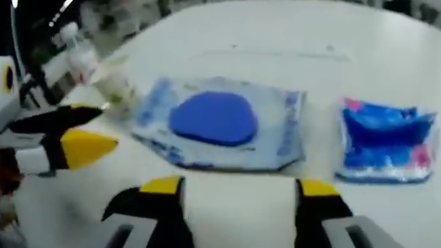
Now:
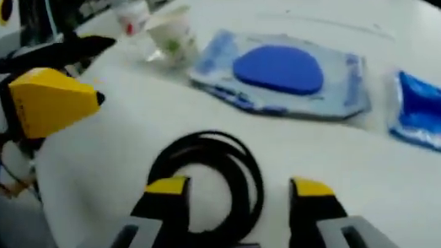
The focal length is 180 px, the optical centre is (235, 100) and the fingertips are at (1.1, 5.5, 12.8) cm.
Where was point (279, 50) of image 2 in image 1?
[214, 96]
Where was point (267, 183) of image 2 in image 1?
[197, 236]
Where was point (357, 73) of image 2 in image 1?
[292, 117]
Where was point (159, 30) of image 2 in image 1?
[102, 84]
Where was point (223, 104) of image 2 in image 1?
[159, 158]
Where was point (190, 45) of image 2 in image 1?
[131, 97]
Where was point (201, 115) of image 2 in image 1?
[138, 170]
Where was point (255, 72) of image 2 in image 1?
[187, 124]
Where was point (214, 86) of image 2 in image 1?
[150, 140]
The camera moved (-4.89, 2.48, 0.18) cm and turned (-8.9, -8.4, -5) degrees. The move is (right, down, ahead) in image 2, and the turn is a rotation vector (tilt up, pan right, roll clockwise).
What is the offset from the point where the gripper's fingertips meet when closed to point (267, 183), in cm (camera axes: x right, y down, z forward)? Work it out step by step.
Match in image 1: (197, 236)
Lens distortion: too large to triangulate
Estimated depth ≈ 13.4 cm
Right of the camera ≈ 2.6 cm
Down from the camera ≈ 6.8 cm
From the fingertips = (right, down, depth) - fingertips = (2.6, 6.8, 13.4) - (1.1, 5.5, 12.8) = (1.5, 1.3, 0.6) cm
If I closed now, would that point be between the fingertips? maybe
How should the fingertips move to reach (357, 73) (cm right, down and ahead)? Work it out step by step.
Match in image 1: (292, 117)
Lens distortion: too large to triangulate
Estimated depth ≈ 16.4 cm
Right of the camera ≈ 13.3 cm
Down from the camera ≈ -2.9 cm
From the fingertips = (right, down, depth) - fingertips = (13.3, -2.9, 16.4) - (1.1, 5.5, 12.8) = (12.2, -8.4, 3.6) cm
If I closed now, would that point be between the fingertips? no
